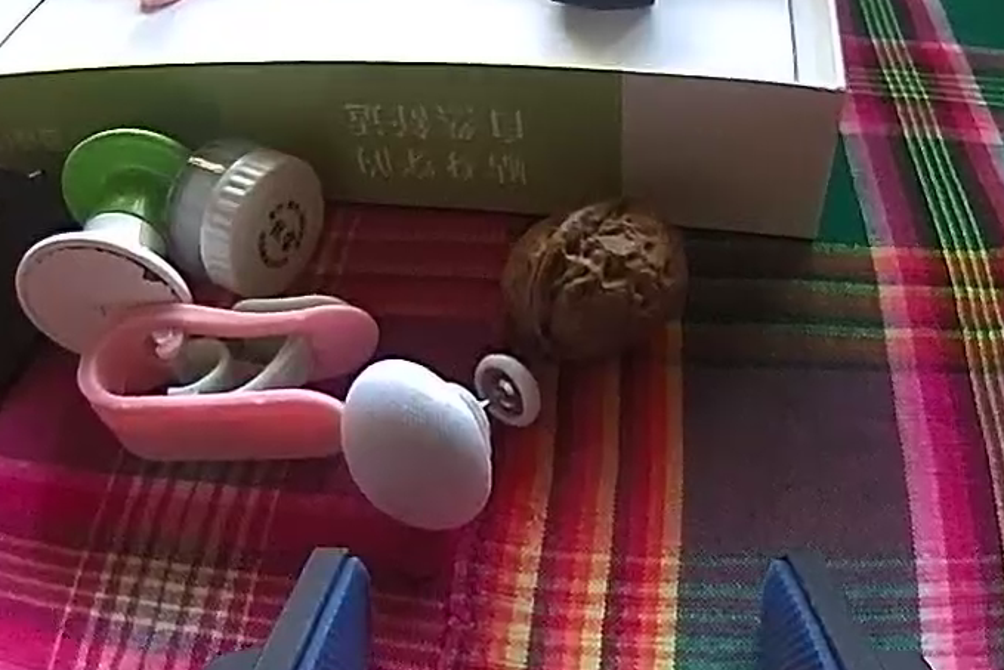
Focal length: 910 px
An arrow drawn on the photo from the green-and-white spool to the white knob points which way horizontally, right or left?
right
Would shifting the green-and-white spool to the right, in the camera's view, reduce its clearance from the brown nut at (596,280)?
yes
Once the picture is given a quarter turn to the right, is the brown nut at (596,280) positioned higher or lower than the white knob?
lower
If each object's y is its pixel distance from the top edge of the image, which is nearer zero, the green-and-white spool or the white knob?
the green-and-white spool
